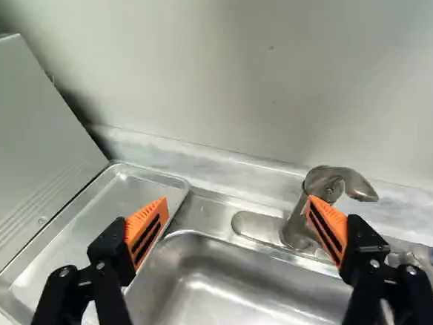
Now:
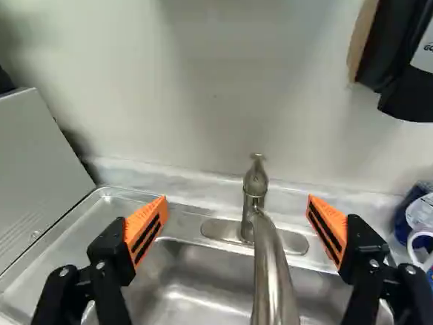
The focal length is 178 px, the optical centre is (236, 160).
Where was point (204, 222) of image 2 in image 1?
[234, 215]
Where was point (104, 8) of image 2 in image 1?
out of view
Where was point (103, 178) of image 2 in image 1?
[116, 152]
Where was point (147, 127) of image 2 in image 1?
[169, 93]
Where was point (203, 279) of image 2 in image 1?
[231, 274]
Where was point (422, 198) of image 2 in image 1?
out of view
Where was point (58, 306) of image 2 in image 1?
on the gripper
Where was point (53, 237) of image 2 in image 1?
[64, 221]
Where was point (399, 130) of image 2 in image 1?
out of view
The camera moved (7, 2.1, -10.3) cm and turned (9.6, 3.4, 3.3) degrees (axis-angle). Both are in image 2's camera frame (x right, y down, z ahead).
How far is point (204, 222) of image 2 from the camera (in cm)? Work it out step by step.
In image 1: (234, 215)
Lens distortion: small
Corrected for the turn = (234, 215) rotated by (-9.6, -3.4, -3.3) degrees = (227, 250)
Disparity in y = 250 − 222 = 28 px
Pixels from centre = 250 − 160 = 90 px
Depth = (focal length × move down − pixels from centre × move ahead) ÷ disparity = (178 × 2.1 − 90 × (-10.3)) ÷ 28 = (373.8 − (-927)) ÷ 28 = 1300.8 ÷ 28 = 46.5 cm
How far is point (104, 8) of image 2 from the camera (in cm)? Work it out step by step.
In image 1: out of view, so can't triangulate
Depth ≈ 31.0 cm
